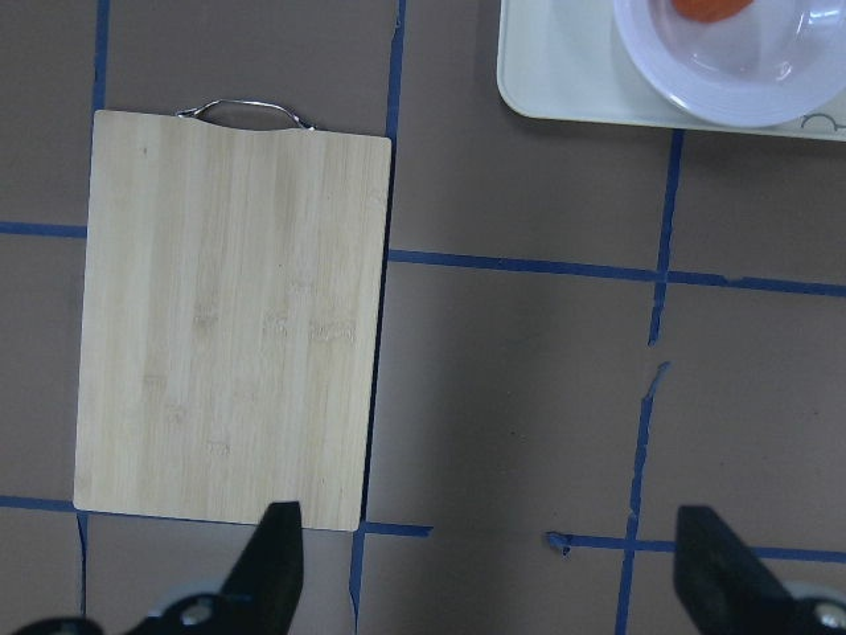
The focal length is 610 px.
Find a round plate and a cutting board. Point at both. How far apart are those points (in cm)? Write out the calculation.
Round plate: at (759, 66), depth ≈ 51.1 cm
Cutting board: at (233, 258), depth ≈ 50.5 cm
Difference in the image plane ≈ 46.8 cm
Depth difference = 51.1 − 50.5 = 0.6 cm
Total distance = √(difference in the image plane² + depth difference²) = √(46.8² + 0.6²) = 46.8 cm
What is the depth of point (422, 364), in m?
0.527
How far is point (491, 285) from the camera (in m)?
0.523
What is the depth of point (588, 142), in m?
0.515
